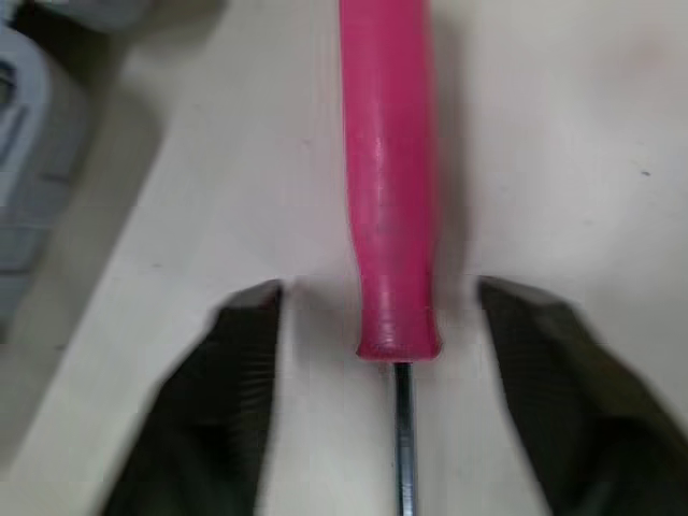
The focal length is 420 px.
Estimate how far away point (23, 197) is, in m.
0.092
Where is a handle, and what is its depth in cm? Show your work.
Pixel: (385, 42)
Opposite edges: (348, 182), (434, 178)
Apparent size = √((434 - 348)² + (182 - 178)²) = 86 px
Real size ≈ 1.9 cm
Depth = focal length · real size / apparent size = 420 · 1.9 / 86 = 9.3 cm
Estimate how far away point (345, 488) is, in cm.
9.9
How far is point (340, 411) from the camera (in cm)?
9.9
